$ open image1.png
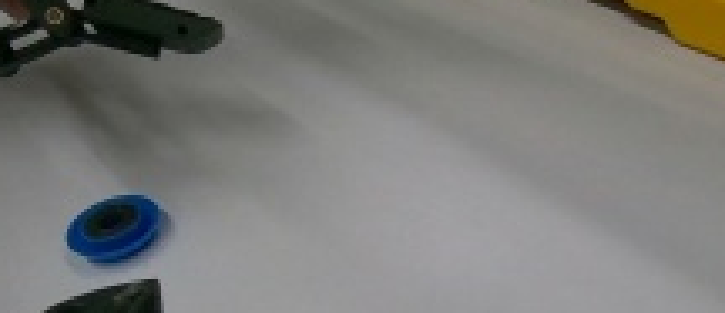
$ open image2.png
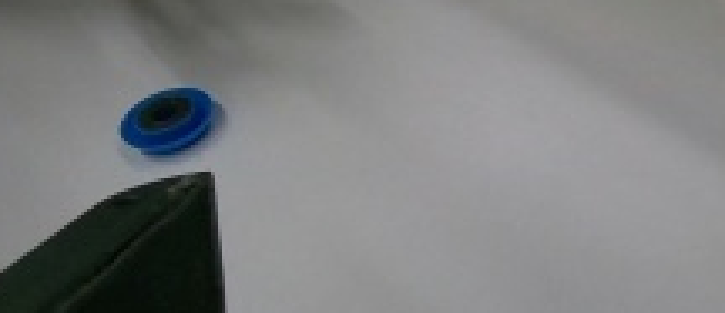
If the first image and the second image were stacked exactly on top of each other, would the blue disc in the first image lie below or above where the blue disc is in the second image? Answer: Below.
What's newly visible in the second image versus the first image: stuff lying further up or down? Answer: Down.
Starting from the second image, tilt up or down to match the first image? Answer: Up.
